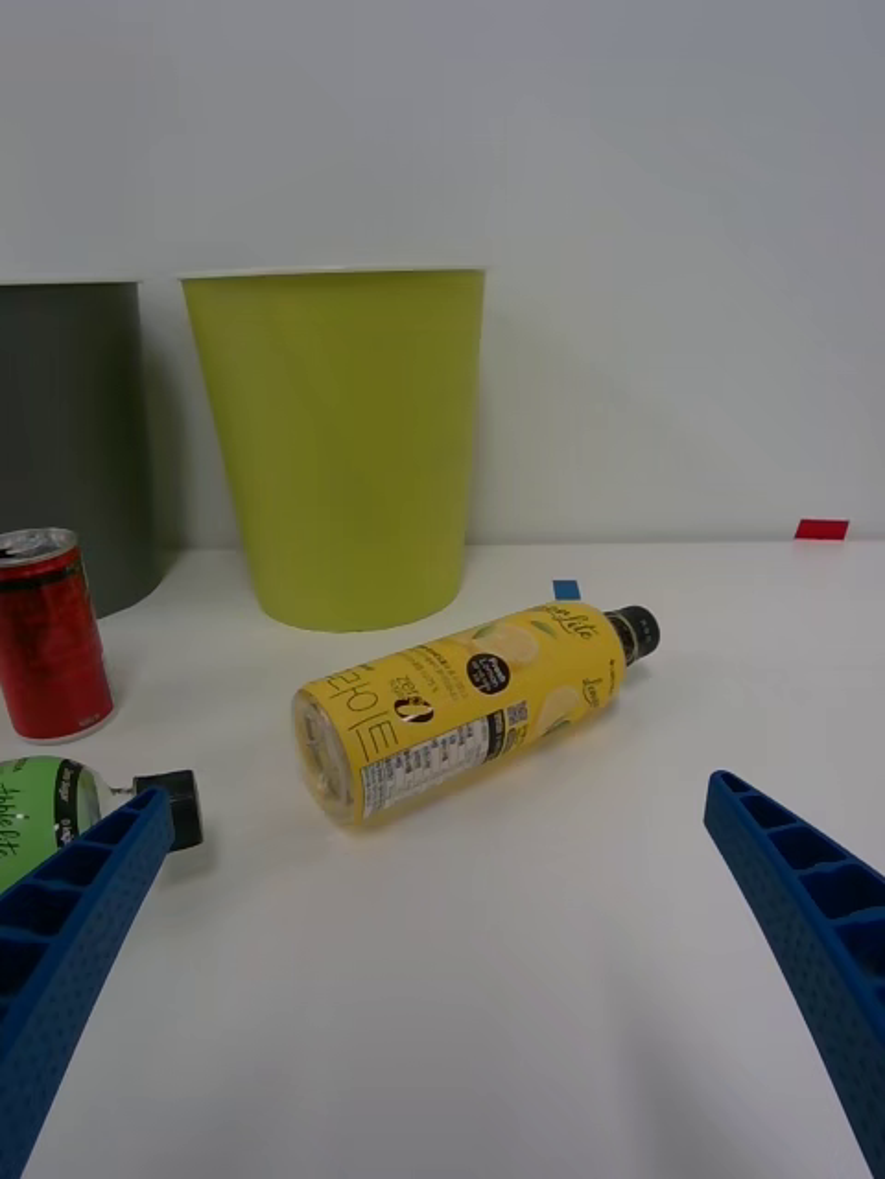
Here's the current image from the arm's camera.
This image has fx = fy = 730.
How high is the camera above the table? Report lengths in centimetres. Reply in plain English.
The camera is 22.9 cm above the table.
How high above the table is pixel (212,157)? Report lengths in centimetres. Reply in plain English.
Pixel (212,157) is 30.7 cm above the table.
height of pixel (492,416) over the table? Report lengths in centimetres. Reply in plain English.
Pixel (492,416) is 11.4 cm above the table.
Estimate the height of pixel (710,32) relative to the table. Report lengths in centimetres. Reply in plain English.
Measured up from the table, pixel (710,32) is at 37.3 cm.
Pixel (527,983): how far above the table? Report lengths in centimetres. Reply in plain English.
Pixel (527,983) is 0.0 cm above the table.
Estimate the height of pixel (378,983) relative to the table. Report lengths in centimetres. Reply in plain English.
Measured up from the table, pixel (378,983) is at 0.0 cm.
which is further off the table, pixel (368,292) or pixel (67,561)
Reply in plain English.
The one that's higher is pixel (368,292).
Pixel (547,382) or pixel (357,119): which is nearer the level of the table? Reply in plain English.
Of pixel (547,382) and pixel (357,119), pixel (547,382) is lower.
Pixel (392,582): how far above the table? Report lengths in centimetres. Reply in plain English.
Measured up from the table, pixel (392,582) is at 3.6 cm.
